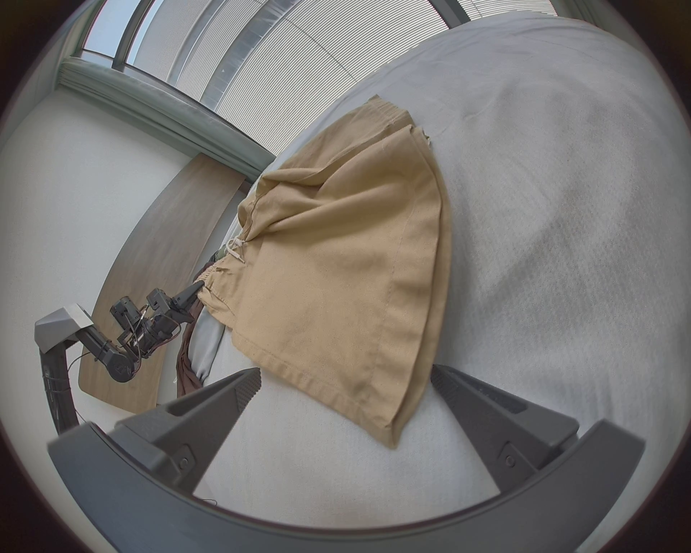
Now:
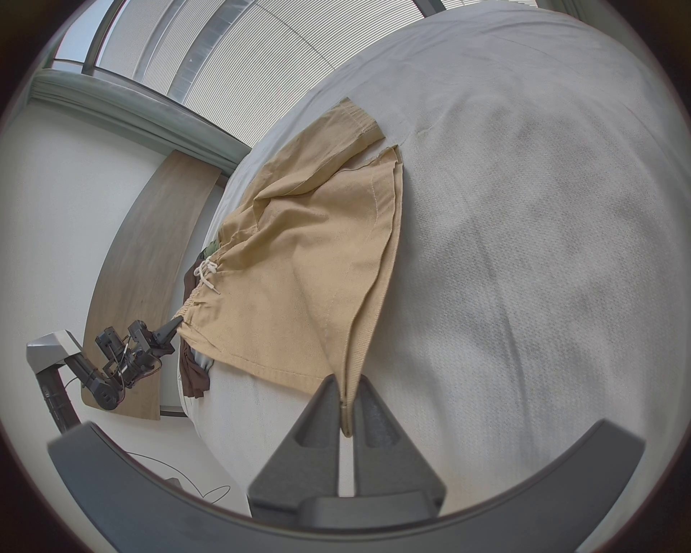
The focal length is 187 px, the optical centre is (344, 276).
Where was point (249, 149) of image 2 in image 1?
[275, 157]
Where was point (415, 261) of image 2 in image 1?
[478, 280]
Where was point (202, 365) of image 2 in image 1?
[198, 374]
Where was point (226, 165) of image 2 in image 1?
[250, 172]
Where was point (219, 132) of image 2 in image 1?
[245, 138]
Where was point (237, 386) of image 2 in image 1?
hidden
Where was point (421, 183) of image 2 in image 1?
[477, 171]
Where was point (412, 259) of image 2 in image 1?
[474, 275]
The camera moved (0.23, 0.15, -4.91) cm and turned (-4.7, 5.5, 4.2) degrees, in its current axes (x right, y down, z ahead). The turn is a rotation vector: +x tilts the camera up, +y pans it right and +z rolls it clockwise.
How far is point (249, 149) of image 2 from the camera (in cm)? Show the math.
Same point in image 1: (275, 157)
Lens distortion: too large to triangulate
Estimated depth ≈ 100.7 cm
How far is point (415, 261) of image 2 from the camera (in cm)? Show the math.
Same point in image 1: (478, 280)
Lens distortion: too large to triangulate
Estimated depth ≈ 12.6 cm
